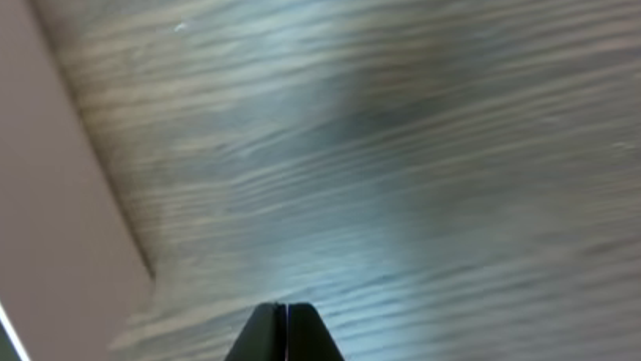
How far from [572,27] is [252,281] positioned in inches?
8.01

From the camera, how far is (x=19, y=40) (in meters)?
0.23

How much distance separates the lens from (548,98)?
0.24m

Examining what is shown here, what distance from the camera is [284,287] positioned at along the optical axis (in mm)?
290

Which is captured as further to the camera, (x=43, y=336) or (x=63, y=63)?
(x=63, y=63)

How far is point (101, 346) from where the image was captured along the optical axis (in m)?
0.23

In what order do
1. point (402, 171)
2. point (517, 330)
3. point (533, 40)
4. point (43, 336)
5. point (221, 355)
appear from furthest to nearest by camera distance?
point (221, 355) → point (517, 330) → point (402, 171) → point (533, 40) → point (43, 336)

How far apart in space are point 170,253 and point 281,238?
6.5cm

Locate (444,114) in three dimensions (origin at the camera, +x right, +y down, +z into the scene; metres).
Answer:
(0.059, -0.032, 0.248)

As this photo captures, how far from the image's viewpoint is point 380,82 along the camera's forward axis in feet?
0.80

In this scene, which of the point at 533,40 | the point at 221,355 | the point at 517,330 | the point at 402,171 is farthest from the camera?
the point at 221,355

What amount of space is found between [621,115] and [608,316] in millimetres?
107

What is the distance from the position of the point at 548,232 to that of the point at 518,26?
0.10m

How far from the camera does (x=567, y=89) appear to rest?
9.46 inches

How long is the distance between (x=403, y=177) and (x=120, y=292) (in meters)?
0.16

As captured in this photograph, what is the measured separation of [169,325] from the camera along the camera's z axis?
0.31 m

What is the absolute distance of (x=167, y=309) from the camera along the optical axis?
302 mm

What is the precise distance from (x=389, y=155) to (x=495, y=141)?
50 mm

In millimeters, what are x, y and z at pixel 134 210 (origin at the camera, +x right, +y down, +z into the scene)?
(-104, 17, 279)

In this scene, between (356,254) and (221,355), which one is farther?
(221,355)

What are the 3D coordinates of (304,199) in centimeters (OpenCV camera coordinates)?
(-0.9, 1.0, 27.0)

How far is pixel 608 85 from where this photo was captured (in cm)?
23.9
